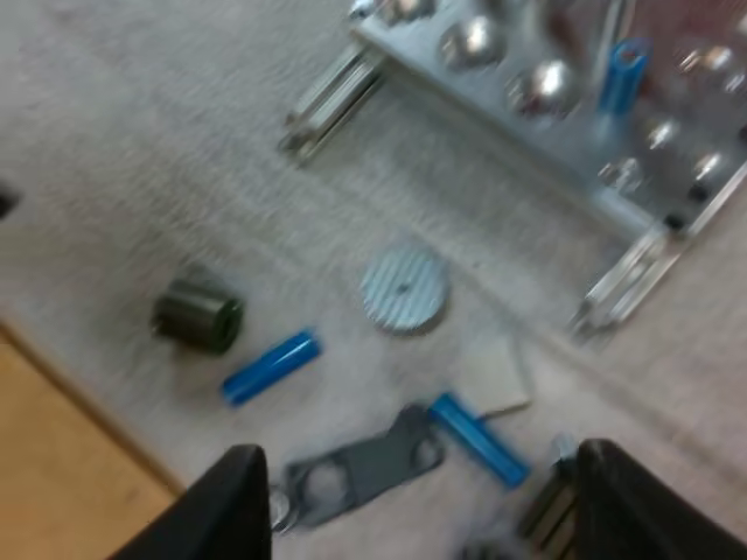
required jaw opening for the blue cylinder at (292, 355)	1.8 centimeters
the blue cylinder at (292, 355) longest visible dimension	6.6 centimeters
